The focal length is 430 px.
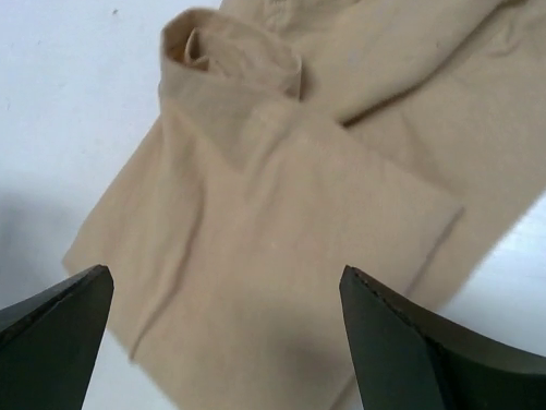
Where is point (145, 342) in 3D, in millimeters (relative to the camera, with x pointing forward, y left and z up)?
(279, 87, -94)

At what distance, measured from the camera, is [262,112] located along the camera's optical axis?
26.7 cm

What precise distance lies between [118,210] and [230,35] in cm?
14.4

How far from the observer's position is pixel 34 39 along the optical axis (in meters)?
0.379

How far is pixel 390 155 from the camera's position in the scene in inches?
10.10

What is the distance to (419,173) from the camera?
25.0 centimetres

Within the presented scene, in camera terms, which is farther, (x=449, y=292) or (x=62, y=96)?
(x=62, y=96)

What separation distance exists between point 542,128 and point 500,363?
0.656 feet

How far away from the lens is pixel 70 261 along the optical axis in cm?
32.0

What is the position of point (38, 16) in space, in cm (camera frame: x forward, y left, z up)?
(38.0, 21.3, 17.1)

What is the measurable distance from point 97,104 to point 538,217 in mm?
316

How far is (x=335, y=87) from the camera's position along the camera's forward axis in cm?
27.2

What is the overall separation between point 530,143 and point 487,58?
5.2cm

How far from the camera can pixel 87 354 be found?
122 millimetres

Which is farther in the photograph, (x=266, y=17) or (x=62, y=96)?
(x=62, y=96)

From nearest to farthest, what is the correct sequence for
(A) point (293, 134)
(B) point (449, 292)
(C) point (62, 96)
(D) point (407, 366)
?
(D) point (407, 366) → (B) point (449, 292) → (A) point (293, 134) → (C) point (62, 96)

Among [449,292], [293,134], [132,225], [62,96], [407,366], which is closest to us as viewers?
[407,366]

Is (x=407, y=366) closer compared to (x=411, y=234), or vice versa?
(x=407, y=366)

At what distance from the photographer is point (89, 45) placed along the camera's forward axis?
1.159 ft

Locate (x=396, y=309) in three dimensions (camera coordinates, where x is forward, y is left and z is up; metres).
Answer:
(0.105, -0.030, -0.026)

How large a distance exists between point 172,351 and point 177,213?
0.303 feet

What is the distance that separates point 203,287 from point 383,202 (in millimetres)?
127

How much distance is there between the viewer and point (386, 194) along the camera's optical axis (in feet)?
0.835
